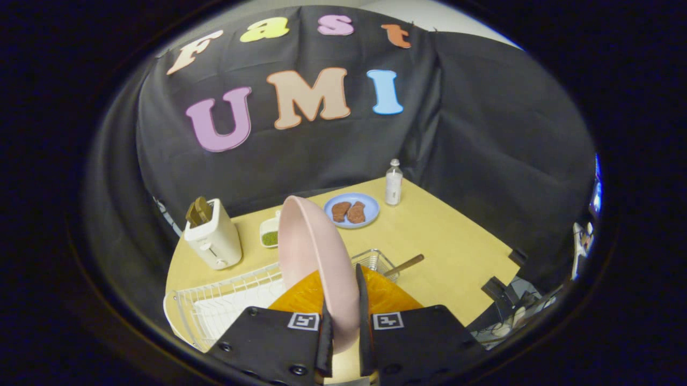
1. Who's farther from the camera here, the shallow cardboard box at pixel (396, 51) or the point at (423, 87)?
I can't find the shallow cardboard box in this picture.
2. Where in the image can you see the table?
(451, 241)
